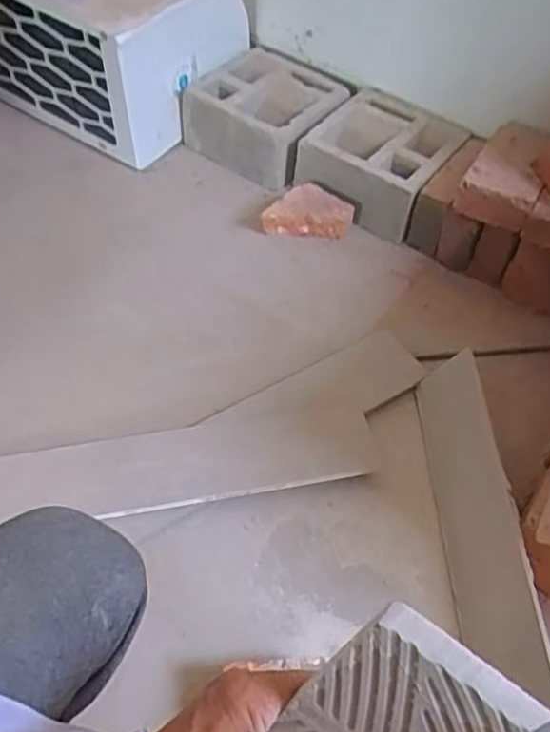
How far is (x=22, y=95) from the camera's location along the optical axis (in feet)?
3.605

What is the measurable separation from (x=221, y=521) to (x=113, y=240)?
0.526m

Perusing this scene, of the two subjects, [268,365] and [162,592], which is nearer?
[162,592]

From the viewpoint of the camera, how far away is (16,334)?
98.4 centimetres

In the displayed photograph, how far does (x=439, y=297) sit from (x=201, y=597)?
56.0cm

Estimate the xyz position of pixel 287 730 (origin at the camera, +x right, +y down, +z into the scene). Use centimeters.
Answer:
(0.7, 18.4, 32.8)

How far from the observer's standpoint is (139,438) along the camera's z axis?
2.523 feet

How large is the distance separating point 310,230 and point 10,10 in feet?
1.698

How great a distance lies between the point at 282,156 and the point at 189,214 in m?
0.171

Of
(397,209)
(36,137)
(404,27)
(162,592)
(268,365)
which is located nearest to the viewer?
(162,592)

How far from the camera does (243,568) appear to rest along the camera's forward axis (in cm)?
70.1

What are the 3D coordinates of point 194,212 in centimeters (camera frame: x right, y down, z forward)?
(-12.6, -23.9, 107.7)

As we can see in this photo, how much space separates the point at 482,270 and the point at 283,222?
308mm

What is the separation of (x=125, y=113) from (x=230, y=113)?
0.165 meters

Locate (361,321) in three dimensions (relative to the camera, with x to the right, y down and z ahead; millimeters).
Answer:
(118, -60, 929)

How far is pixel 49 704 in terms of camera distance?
1.303 ft

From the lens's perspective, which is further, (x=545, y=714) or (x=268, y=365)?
(x=268, y=365)

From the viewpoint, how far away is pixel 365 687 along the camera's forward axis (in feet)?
0.990

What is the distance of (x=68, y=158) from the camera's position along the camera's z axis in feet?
3.747

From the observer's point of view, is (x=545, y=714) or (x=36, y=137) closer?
(x=545, y=714)

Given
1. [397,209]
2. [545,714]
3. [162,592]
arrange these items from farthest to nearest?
[397,209], [162,592], [545,714]

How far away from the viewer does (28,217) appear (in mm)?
1101

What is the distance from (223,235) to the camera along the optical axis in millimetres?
1053
